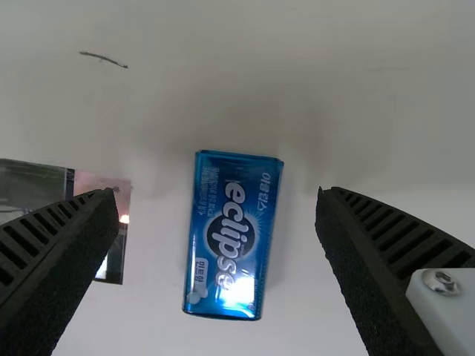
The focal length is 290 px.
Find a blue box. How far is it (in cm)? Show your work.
Position in the image: (236, 185)
Edge pixels: (222, 318), (240, 154)
Size in pixels = sqrt((240 - 222)**2 + (318 - 154)**2) = 165 px
Actual size ~ 7.8 cm
Depth = focal length * actual size / size in pixels = 290 * 7.8 / 165 = 13.7 cm
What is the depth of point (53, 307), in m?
0.072
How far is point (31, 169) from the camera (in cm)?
14.7
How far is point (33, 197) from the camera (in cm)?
15.0
